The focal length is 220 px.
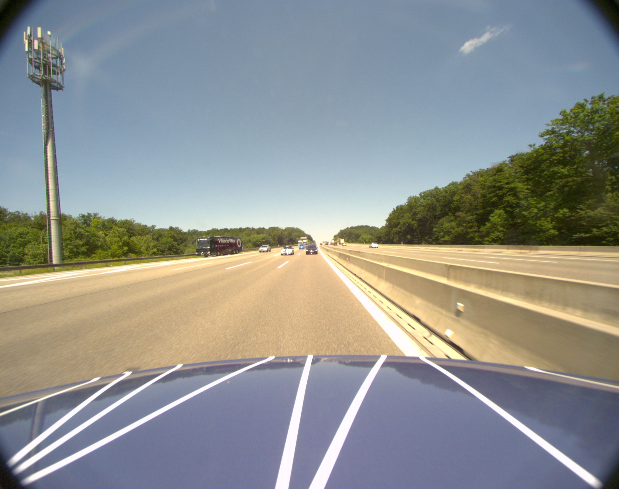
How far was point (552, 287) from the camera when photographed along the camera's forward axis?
7312mm

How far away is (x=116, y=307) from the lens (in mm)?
6176

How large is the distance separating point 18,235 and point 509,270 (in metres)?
69.8

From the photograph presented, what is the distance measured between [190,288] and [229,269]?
6.74m

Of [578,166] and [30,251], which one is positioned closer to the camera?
[578,166]

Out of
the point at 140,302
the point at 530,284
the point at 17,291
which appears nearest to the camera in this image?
the point at 140,302

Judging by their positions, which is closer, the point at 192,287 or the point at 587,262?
the point at 192,287

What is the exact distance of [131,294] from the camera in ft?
25.9

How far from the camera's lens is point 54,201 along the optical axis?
129 feet

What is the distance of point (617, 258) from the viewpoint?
16.2 m

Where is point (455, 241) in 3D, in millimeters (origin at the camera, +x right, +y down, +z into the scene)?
(42869, -1574, 64506)

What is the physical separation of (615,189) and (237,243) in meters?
64.8

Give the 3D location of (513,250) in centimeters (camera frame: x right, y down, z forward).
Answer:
(2370, 37, 2542)

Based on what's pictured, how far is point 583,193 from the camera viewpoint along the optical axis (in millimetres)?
40351

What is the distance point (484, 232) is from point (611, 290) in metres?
58.3

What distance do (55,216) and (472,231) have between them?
3552 inches

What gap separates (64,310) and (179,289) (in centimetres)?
307

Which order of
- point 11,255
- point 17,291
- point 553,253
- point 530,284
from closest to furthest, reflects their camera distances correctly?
point 530,284, point 17,291, point 553,253, point 11,255

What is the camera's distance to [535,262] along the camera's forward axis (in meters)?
15.4

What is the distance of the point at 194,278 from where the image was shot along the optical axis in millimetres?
11484

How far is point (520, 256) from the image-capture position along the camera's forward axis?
68.4 feet

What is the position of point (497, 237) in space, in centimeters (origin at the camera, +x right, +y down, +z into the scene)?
(4262, -216, 4952)

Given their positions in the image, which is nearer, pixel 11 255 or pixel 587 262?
pixel 587 262
